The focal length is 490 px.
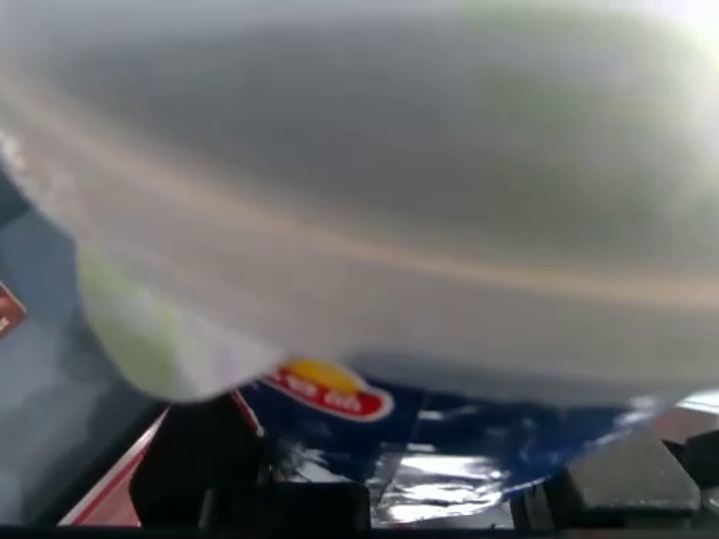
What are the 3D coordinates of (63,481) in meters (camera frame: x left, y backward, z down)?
(0.124, -0.201, 0.089)

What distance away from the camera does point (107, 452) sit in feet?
0.689

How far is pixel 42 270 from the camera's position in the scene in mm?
239

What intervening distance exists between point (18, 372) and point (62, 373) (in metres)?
0.018

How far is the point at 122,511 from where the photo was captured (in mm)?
209

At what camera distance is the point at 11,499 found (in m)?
0.192

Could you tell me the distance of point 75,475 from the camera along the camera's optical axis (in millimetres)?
203

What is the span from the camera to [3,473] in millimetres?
196

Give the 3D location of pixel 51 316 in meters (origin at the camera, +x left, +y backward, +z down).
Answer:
(0.147, -0.230, 0.022)

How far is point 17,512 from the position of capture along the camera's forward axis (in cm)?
19.1

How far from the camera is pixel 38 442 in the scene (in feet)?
0.669

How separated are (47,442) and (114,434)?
0.088 feet

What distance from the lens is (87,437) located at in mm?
210

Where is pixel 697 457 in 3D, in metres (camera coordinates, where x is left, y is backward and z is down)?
(-0.220, -0.329, 0.123)
